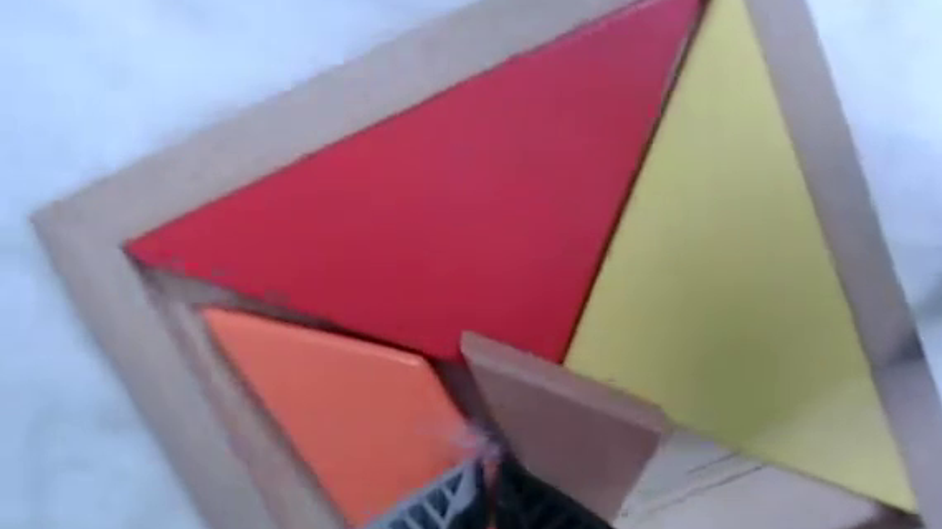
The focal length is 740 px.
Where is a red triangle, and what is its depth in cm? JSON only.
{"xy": [445, 207], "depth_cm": 11.5}
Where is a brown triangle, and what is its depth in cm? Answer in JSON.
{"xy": [562, 430], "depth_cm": 12.2}
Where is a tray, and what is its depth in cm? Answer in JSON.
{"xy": [85, 240], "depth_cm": 11.3}
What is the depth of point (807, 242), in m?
0.120
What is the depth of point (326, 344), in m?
0.117
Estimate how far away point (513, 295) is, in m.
0.118
